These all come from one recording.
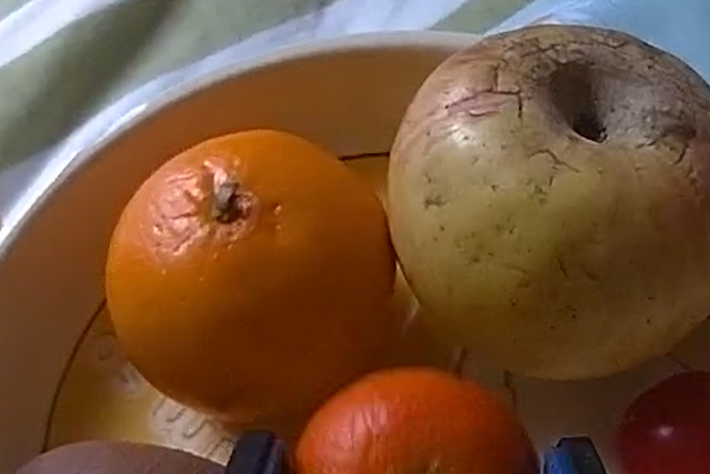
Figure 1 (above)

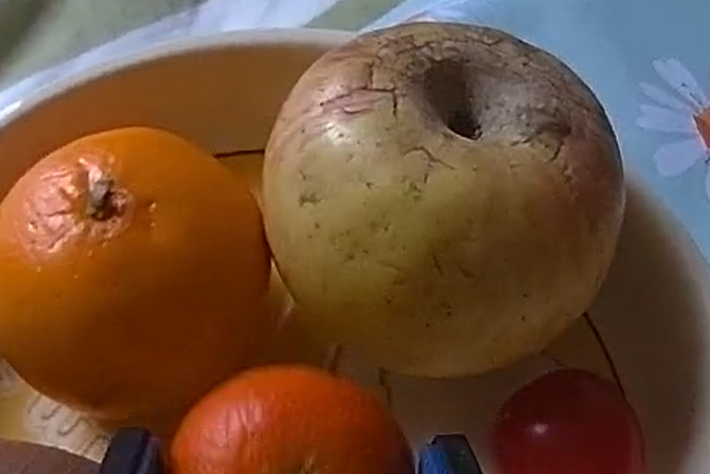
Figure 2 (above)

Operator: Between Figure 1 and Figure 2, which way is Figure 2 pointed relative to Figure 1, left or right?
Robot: right
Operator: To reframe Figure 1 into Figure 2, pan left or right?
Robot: right
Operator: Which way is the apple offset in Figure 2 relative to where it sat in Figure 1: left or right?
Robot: left
